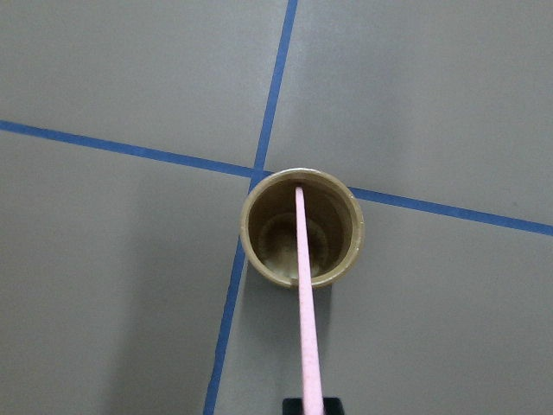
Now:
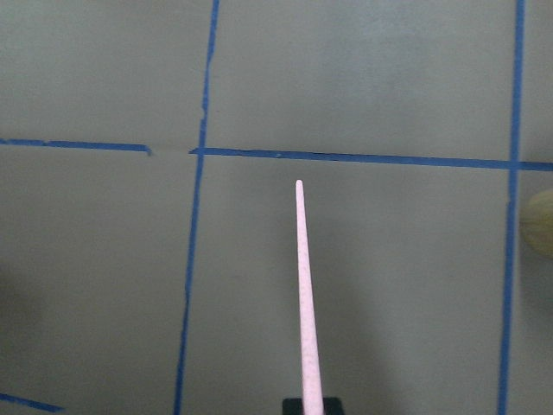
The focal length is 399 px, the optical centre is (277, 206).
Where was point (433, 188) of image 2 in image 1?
[162, 189]
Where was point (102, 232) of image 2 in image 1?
out of view
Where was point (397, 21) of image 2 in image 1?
out of view
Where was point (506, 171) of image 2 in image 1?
[249, 179]
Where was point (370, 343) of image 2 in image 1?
[49, 382]
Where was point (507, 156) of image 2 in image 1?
[253, 164]
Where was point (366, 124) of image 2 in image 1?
[96, 99]
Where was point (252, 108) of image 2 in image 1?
out of view
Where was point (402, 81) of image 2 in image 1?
[148, 56]
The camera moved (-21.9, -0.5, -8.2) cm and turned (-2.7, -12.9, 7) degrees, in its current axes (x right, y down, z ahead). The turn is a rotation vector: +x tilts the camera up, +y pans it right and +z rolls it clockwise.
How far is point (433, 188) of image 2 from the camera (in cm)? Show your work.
Match in image 1: (162, 189)
Lens distortion: small
Corrected for the turn = (162, 189) rotated by (2.7, 12.9, -7) degrees = (252, 179)
Shift in x = 252 - 433 = -181 px
Pixels from centre = 252 - 277 = -25 px
Depth = (focal length × move right - pixels from centre × move ahead) / shift = (399 × (-21.9) - (-25) × (-8.2)) / (-181) = (-8738.1 - 205) / (-181) = -8943.1 / (-181) = 49.4 cm
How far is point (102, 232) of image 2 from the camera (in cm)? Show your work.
Match in image 1: out of view, so can't triangulate
Estimated depth ≈ 59.3 cm
